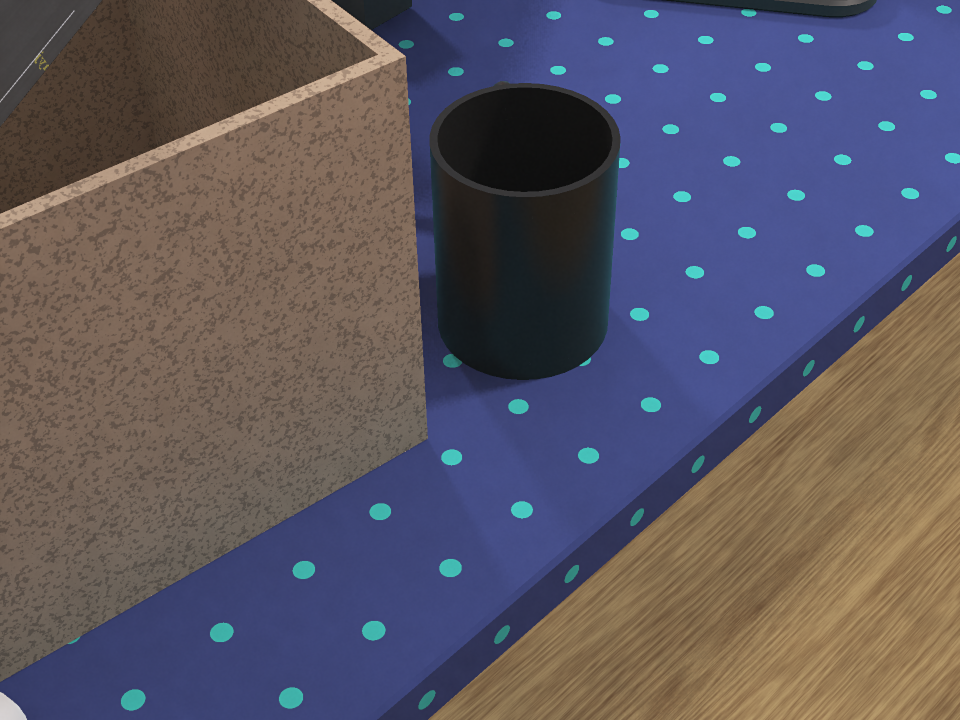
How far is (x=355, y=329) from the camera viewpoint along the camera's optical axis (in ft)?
1.588

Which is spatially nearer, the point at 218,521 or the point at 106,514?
the point at 106,514

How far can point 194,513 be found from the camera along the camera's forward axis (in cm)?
48.6

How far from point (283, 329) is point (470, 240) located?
95 mm

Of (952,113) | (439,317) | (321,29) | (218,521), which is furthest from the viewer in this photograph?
(952,113)

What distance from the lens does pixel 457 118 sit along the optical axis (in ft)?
1.796

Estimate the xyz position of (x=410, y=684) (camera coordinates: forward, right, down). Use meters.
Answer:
(0.472, -0.023, 0.107)

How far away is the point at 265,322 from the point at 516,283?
0.114 metres

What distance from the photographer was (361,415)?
51.3cm

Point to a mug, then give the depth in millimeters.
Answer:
[524,245], 520 millimeters

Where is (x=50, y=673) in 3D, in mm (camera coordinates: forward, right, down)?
(476, -142, 104)

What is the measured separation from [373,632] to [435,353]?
0.135m

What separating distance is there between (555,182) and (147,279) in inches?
8.47

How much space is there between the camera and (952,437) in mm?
1543

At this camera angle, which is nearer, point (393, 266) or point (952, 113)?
point (393, 266)

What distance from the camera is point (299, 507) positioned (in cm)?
52.1

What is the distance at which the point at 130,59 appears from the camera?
60.1 cm

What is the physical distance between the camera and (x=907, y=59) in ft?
2.382
